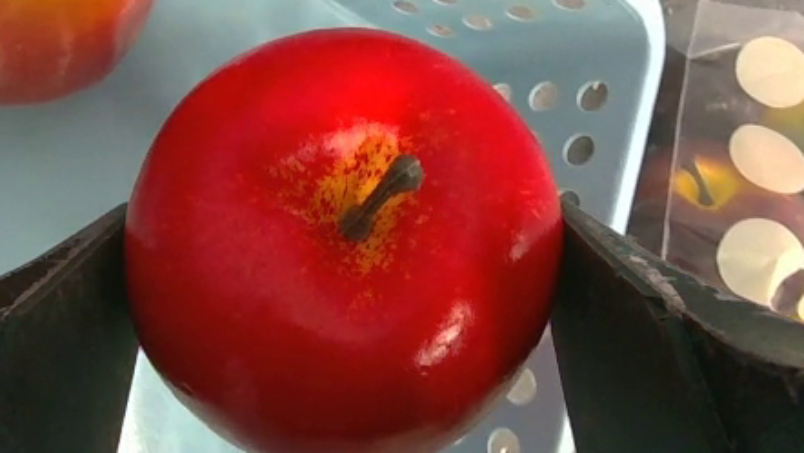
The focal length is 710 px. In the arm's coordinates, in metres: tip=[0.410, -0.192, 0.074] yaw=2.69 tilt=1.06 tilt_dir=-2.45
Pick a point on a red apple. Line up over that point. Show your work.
Red apple: pixel (342, 215)
Going straight down, the gripper lands at: (345, 215)
Error right in the image ≈ -0.029 m
Error up in the image ≈ 0.004 m
Image right, in the arm's axes = (cos(yaw), sin(yaw)) = (cos(2.69), sin(2.69)) = (-0.900, 0.436)
Image up, in the arm's axes = (-sin(yaw), cos(yaw)) = (-0.436, -0.900)
Move = error right × image right + error up × image up = -0.029 × (-0.900, 0.436) + 0.004 × (-0.436, -0.900) = (0.024, -0.016) m
Target = tip + move = (0.410, -0.192) + (0.024, -0.016) = (0.434, -0.208) m
Distance to move = √(0.024² + (-0.016)²) = 0.029 m
Lined up before the move (within 0.02 m)? 0.029 ≥ 0.02, so no
